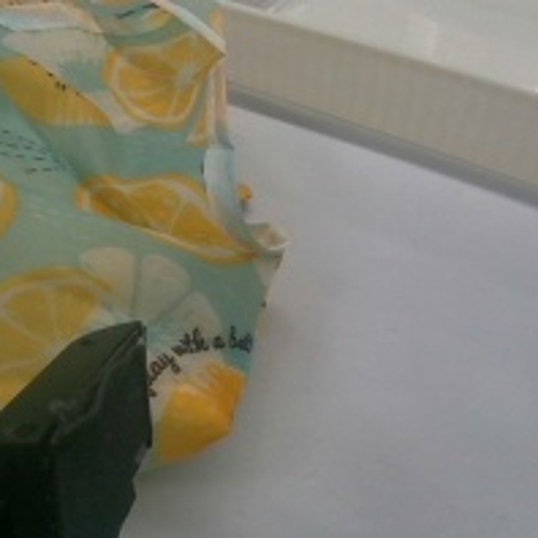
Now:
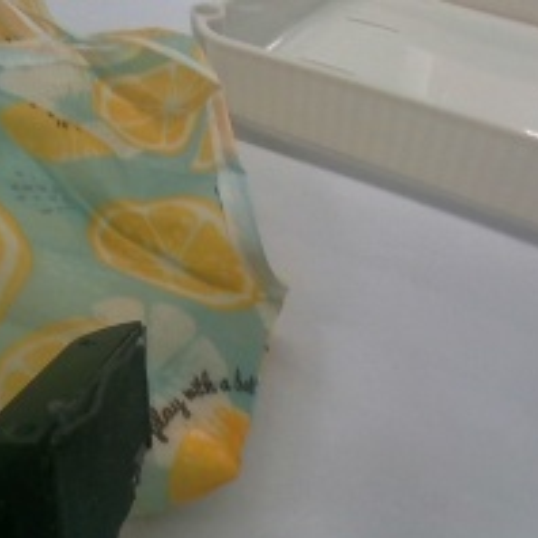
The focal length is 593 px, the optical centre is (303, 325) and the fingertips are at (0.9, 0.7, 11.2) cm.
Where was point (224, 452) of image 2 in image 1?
[216, 408]
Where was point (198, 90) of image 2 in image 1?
[208, 59]
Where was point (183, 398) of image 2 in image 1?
[172, 354]
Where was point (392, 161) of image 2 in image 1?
[393, 125]
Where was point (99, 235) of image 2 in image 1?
[87, 190]
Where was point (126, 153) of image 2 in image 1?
[123, 124]
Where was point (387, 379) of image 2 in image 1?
[386, 342]
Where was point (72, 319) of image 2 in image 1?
[56, 267]
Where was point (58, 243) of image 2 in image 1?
[44, 187]
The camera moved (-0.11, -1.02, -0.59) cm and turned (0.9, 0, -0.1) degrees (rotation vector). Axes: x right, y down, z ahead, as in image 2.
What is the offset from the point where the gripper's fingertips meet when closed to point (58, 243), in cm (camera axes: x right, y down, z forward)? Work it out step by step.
In image 1: (44, 187)
Lens distortion: small
With the camera's turn undone = (44, 187) rotated by (-0.9, 0, 0.1) degrees = (45, 196)
Disparity in y = 196 - 243 = -47 px
Pixels from centre = 196 - 325 = -129 px
Depth = (focal length × move down - pixels from centre × move ahead) / disparity = (593 × (-1.02) - (-129) × (-0.59)) / (-47) = (-604.86 - 76.11) / (-47) = -680.97 / (-47) = 14.5 cm
Right of the camera = (x - centre x) × depth / focal length = (58 - 303) × 14.5 / 593 = -6.0 cm
Down from the camera = (y - centre y) × depth / focal length = (243 - 325) × 14.5 / 593 = -2.0 cm
From the fingertips = (right, down, depth) - fingertips = (-6.0, -2.0, 14.5) - (0.9, 0.7, 11.2) = (-6.9, -2.7, 3.3) cm
Between the fingers? no
